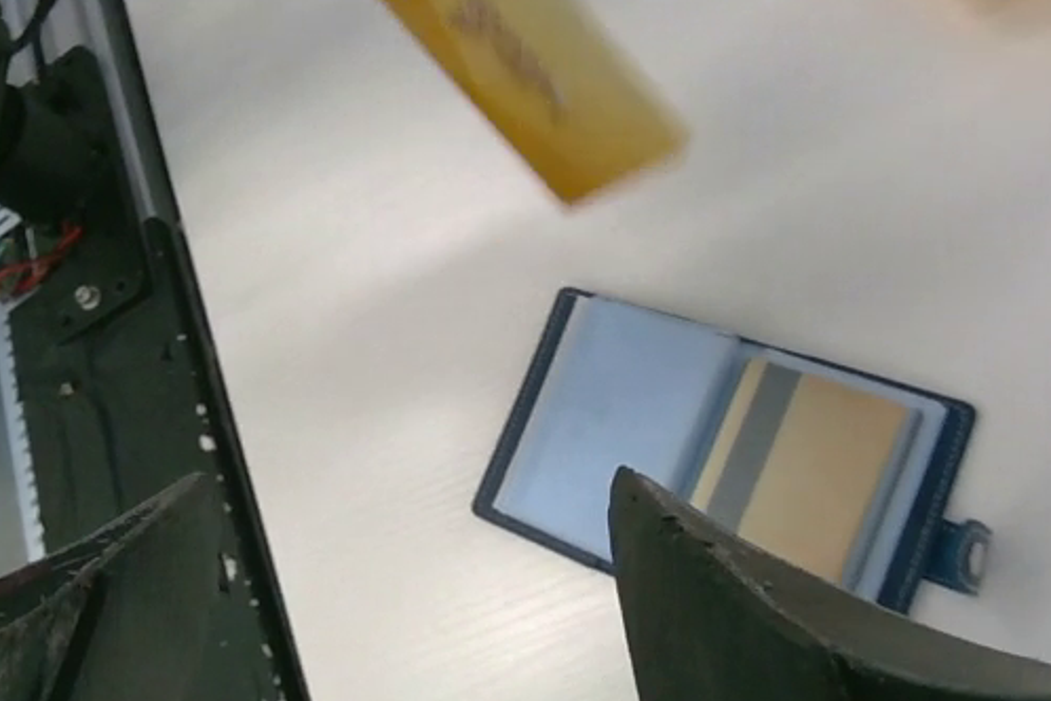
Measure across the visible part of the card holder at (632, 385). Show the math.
Real size ≈ 17.0 cm
Opposite edges: (513, 405), (985, 546)
Apparent size = √((985 − 513)² + (546 − 405)²) = 493 px
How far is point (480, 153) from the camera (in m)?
0.392
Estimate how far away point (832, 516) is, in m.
0.283
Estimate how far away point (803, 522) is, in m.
0.286
